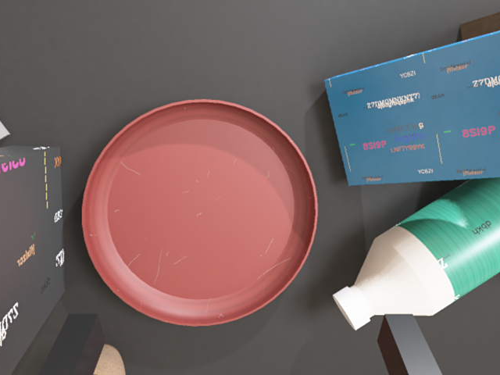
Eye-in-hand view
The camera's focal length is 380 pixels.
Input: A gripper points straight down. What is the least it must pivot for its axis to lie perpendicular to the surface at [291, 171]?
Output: around 32°
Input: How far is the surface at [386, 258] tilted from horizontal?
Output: around 73°
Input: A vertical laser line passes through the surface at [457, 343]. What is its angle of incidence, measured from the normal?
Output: around 0°
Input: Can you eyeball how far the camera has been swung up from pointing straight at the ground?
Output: around 15°
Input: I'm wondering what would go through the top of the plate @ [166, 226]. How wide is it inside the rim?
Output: around 17 centimetres
